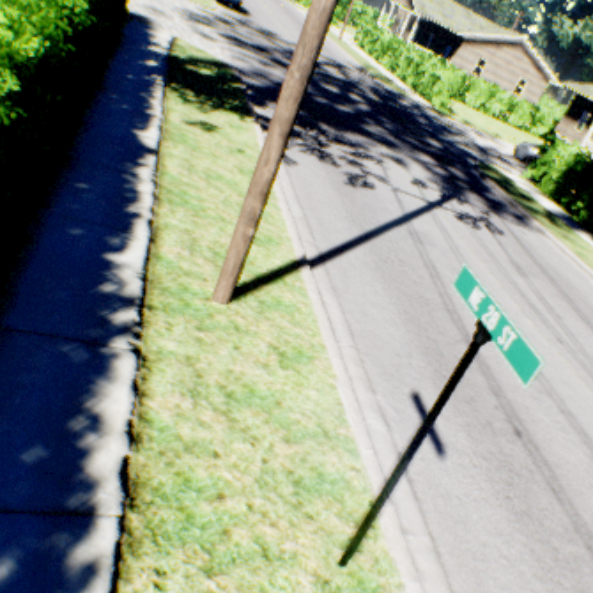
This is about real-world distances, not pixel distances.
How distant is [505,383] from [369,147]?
35.6 feet

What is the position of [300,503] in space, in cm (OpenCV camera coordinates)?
(5, 160, 438)

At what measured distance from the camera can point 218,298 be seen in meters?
6.41

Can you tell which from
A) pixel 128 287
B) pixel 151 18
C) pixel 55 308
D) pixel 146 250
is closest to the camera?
pixel 55 308

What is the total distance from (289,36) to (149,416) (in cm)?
3305

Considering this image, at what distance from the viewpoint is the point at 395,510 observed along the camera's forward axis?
478cm

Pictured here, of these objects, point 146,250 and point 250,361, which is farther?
point 146,250

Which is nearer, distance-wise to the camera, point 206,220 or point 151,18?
point 206,220

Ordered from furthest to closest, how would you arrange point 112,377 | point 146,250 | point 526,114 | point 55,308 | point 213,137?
point 526,114, point 213,137, point 146,250, point 55,308, point 112,377

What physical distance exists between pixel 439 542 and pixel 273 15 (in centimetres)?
4262

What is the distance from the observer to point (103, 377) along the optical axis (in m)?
4.90

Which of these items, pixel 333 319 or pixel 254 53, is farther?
pixel 254 53

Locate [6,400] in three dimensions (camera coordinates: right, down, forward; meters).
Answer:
(-2.02, 0.75, 4.39)

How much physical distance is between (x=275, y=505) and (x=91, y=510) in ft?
4.09

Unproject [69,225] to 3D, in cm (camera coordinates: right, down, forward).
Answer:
(-245, -77, 678)

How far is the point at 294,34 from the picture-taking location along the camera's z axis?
3573 cm

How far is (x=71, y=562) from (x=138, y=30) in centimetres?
1687

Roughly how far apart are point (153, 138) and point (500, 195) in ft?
40.9

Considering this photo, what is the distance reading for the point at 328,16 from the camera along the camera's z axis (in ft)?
16.5

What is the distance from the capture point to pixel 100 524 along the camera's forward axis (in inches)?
148

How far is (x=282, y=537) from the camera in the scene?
4064 millimetres

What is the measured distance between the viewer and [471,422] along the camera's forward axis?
6309 mm

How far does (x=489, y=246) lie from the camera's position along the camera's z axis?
12672 millimetres
